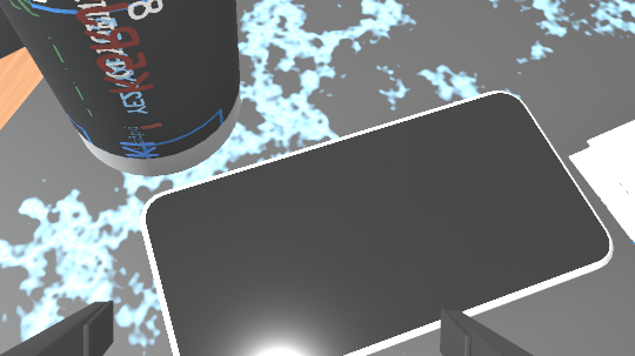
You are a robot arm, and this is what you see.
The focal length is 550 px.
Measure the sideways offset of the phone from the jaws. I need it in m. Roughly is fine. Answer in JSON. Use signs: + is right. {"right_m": 0.03}
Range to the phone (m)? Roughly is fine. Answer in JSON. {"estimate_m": 0.18}
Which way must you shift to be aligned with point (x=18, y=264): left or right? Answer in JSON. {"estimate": "left"}
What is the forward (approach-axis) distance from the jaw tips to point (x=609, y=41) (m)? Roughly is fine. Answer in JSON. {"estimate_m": 0.11}
